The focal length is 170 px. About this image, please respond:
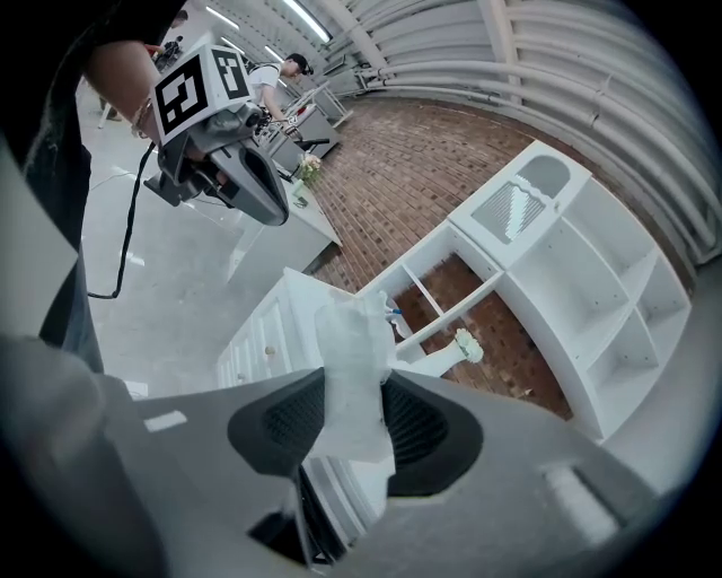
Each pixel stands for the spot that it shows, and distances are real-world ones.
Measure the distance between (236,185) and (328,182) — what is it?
1.910 m

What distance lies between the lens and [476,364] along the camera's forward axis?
66.4 centimetres

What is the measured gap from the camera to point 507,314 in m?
0.640

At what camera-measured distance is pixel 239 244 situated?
1174 mm

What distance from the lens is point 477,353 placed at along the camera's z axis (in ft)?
1.515

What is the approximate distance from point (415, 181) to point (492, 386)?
1.336m

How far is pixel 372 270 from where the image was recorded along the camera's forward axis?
111.4 cm

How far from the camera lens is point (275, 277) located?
121.9cm

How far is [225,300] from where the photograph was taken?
0.955 m

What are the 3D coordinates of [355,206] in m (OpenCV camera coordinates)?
(-0.034, -0.674, 1.359)

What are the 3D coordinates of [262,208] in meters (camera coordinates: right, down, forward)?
(-0.102, -0.081, 0.155)

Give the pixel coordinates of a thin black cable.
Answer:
(125,243)

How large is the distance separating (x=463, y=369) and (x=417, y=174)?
4.238ft

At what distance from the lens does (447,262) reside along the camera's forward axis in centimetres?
85.8

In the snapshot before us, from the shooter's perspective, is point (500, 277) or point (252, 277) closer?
point (500, 277)

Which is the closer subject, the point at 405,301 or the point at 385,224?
the point at 405,301

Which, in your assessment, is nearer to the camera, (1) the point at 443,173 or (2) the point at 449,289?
(2) the point at 449,289

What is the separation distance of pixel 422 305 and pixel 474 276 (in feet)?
1.014
